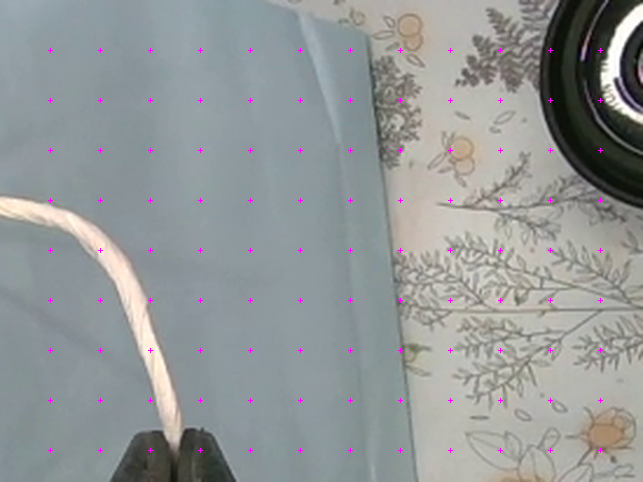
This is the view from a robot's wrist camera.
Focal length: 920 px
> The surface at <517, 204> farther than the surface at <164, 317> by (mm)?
142 mm
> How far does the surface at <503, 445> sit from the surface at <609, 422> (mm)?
45 mm
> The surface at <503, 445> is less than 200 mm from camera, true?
no
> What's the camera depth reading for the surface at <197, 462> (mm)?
124 mm
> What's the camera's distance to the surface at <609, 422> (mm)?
392 mm
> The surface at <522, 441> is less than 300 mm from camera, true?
no
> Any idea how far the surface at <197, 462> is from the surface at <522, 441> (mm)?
307 mm
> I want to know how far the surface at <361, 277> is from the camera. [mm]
397 mm
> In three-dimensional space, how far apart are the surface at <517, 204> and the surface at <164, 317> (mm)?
194 mm
